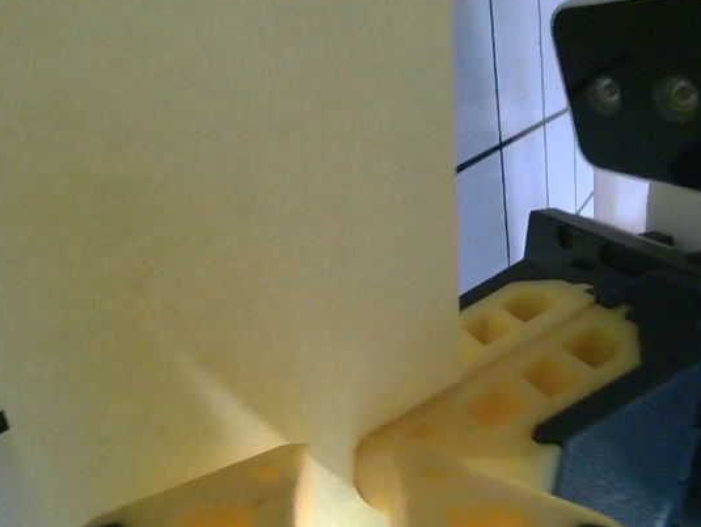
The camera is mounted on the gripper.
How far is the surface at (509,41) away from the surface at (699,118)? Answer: Roughly 0.242 meters.
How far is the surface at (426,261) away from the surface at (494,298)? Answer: Roughly 0.031 meters.
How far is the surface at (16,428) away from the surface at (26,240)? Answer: Roughly 0.036 meters.
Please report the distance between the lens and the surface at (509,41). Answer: Roughly 0.317 meters.
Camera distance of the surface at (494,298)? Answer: Roughly 0.127 meters.
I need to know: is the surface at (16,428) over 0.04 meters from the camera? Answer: Yes.
